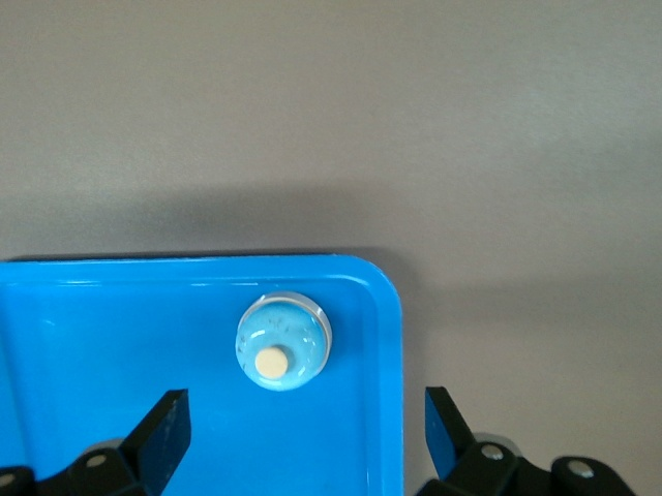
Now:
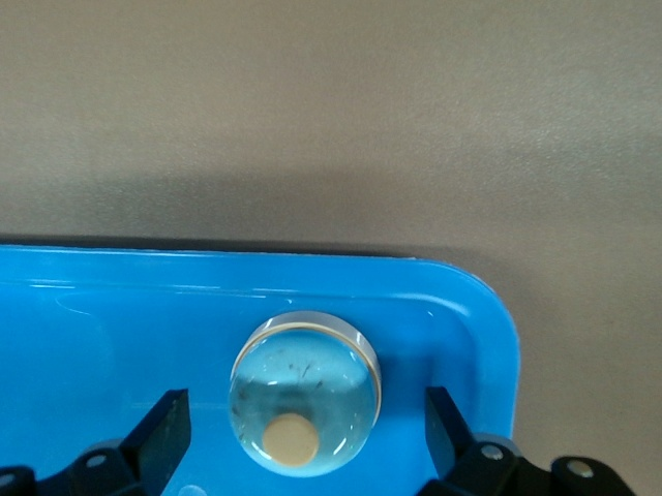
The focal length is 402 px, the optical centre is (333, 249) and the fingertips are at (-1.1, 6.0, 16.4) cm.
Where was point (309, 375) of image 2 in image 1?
[280, 325]
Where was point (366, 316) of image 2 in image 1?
[318, 292]
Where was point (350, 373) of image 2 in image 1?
[305, 324]
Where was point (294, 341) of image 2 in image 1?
[272, 307]
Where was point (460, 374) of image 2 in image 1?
[374, 324]
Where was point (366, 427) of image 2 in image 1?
[319, 357]
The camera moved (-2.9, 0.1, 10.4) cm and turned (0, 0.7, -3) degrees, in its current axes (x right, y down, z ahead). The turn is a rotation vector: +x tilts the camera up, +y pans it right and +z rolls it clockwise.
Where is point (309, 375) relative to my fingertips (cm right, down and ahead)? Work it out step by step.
Match in image 1: (280, 325)
Lens distortion: small
With the camera's turn undone = (280, 325) rotated by (0, -0.7, 3) degrees = (271, 322)
Disparity in y = 322 − 375 = -53 px
Pixels from centre = 322 − 249 = 73 px
Depth = (focal length × move down − pixels from centre × move ahead) / disparity = (402 × 0.1 − 73 × 10.4) / (-53) = (40.2 − 759.2) / (-53) = -719 / (-53) = 13.6 cm
Right of the camera = (x − centre x) × depth / focal length = (309 − 333) × 13.6 / 402 = -0.8 cm
Down from the camera = (y − centre y) × depth / focal length = (375 − 249) × 13.6 / 402 = 4.3 cm
From the fingertips = (right, down, depth) − fingertips = (-0.8, 4.3, 13.6) − (-1.1, 6.0, 16.4) = (0.3, -1.7, -2.8) cm
Between the fingers? no
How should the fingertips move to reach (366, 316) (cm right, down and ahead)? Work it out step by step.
Match in image 1: (318, 292)
Lens distortion: small
With the camera's turn undone = (318, 292) rotated by (0, -0.7, 3) degrees = (311, 291)
Disparity in x = 311 − 366 = -55 px
Pixels from centre = 311 − 333 = -22 px
Depth = (focal length × move right − pixels from centre × move ahead) / disparity = (402 × (-2.9) − (-22) × 10.4) / (-55) = (-1165.8 − (-228.8)) / (-55) = -937 / (-55) = 17.0 cm
Right of the camera = (x − centre x) × depth / focal length = (366 − 333) × 17.0 / 402 = 1.4 cm
Down from the camera = (y − centre y) × depth / focal length = (316 − 249) × 17.0 / 402 = 2.8 cm
From the fingertips = (right, down, depth) − fingertips = (1.4, 2.8, 17.0) − (-1.1, 6.0, 16.4) = (2.5, -3.2, 0.6) cm
Between the fingers? no
